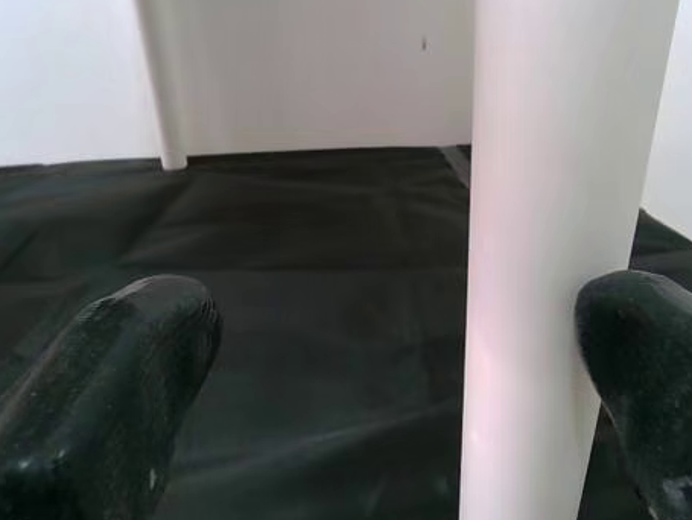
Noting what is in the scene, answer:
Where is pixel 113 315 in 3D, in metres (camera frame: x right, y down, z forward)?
(-0.029, 0.007, 0.075)

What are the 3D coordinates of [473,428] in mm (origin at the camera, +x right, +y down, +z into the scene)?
(23, 31, 113)

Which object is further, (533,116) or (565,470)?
(565,470)

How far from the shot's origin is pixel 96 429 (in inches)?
2.46

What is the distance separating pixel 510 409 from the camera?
10.7 cm

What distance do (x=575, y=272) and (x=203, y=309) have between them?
0.06 m

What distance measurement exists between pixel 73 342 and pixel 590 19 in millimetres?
80

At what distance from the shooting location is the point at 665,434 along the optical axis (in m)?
0.07

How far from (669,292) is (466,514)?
6.4 centimetres

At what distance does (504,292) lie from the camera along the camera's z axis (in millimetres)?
101

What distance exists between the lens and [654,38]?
0.09 metres

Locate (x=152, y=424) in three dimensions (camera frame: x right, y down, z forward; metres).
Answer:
(-0.023, 0.020, 0.074)

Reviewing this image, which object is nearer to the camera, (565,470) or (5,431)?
(5,431)

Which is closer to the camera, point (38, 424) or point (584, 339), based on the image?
point (38, 424)

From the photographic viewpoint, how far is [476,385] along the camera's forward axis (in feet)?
0.36

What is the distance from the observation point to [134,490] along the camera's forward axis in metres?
0.07

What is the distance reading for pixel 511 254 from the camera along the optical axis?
0.323ft

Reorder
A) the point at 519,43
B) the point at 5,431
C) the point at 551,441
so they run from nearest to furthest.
the point at 5,431 < the point at 519,43 < the point at 551,441

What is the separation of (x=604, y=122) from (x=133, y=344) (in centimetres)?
7.3

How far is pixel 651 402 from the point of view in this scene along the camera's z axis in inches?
3.05

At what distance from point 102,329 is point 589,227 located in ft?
0.24

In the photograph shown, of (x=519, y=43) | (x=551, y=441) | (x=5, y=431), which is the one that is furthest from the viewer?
(x=551, y=441)
